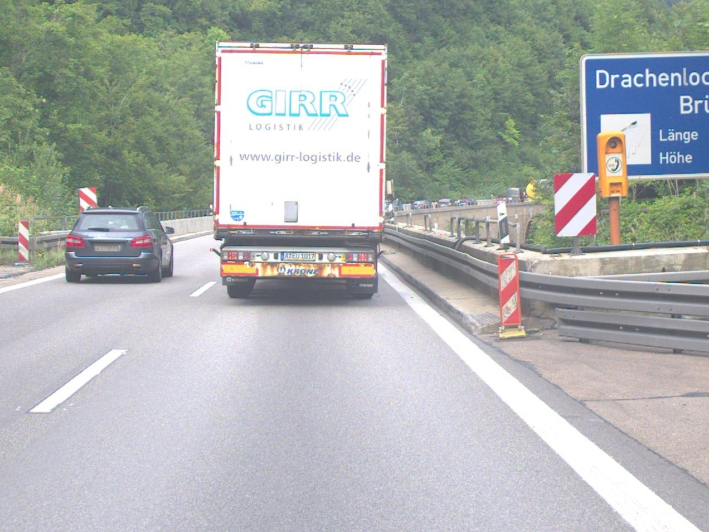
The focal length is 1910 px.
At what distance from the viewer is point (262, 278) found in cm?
3016

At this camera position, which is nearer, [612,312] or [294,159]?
[612,312]

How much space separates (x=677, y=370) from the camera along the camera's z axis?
17.5 m

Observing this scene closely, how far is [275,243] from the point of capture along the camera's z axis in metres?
27.9

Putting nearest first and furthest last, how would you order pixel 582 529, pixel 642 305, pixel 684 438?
pixel 582 529 → pixel 684 438 → pixel 642 305

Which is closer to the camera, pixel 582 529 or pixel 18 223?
pixel 582 529

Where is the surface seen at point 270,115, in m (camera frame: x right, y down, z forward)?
(-1.21, -2.17, 27.54)

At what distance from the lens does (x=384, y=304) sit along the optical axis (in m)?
28.5

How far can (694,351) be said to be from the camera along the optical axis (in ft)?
62.9

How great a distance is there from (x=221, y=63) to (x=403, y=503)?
18174mm

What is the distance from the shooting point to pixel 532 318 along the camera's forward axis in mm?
22573

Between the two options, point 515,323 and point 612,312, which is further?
point 515,323

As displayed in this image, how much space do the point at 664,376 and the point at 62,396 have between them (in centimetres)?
542

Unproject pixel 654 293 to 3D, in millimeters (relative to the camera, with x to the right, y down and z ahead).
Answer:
(3084, 278, 19696)

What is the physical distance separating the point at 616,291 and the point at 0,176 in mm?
43903

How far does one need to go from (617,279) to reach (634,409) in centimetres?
593

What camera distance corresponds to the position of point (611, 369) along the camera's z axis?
1782cm

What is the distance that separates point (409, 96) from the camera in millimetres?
27596

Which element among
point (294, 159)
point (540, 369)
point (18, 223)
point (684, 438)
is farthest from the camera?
point (18, 223)

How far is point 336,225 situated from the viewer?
27.6m

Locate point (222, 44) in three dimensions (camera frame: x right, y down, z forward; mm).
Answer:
(-1912, -3163, 27479)

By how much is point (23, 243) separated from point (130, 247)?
1442 centimetres

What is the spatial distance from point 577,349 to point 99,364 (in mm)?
5318
